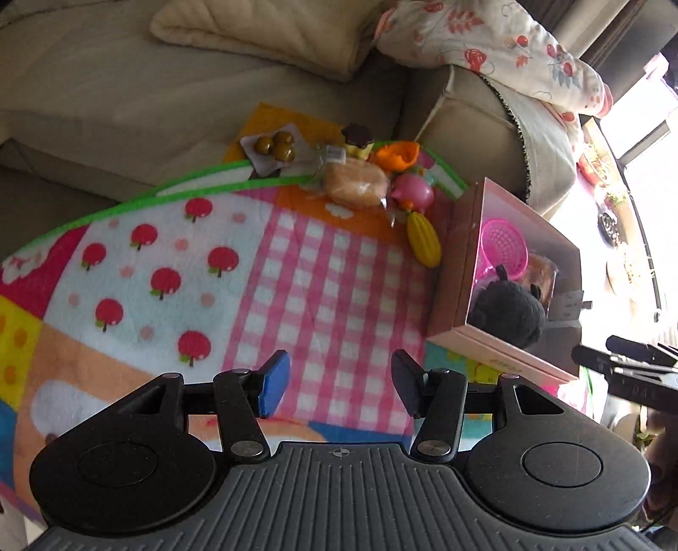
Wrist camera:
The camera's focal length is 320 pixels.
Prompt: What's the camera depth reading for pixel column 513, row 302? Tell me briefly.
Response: 29.9 centimetres, roughly.

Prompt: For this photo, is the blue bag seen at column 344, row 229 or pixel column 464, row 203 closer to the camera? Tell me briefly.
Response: I can't spot any blue bag.

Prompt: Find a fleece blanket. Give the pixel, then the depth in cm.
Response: column 295, row 271, 31.2 centimetres

